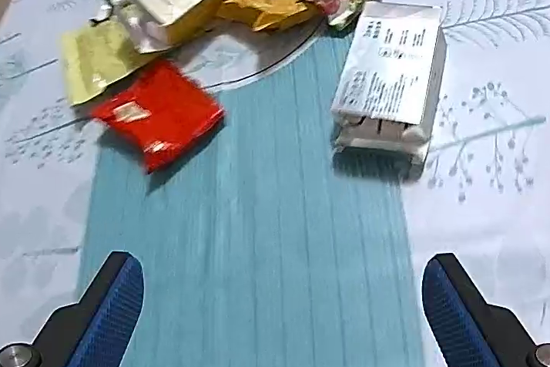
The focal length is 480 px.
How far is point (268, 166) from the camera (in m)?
0.338
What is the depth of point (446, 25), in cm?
36.3
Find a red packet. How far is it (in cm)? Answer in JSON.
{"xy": [165, 112], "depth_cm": 38.0}
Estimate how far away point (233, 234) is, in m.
0.315
